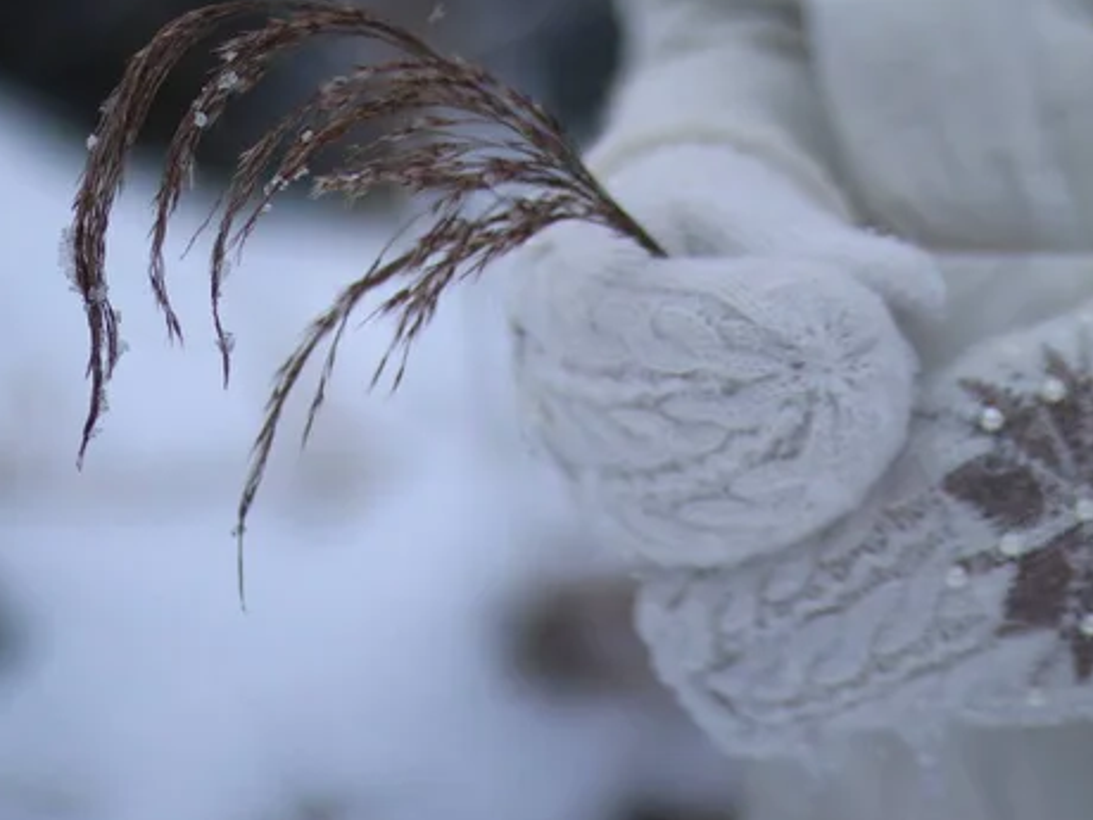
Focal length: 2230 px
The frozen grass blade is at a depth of 616 mm.
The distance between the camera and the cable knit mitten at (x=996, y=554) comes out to 718 mm.
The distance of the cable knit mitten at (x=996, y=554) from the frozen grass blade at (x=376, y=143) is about 247 mm.
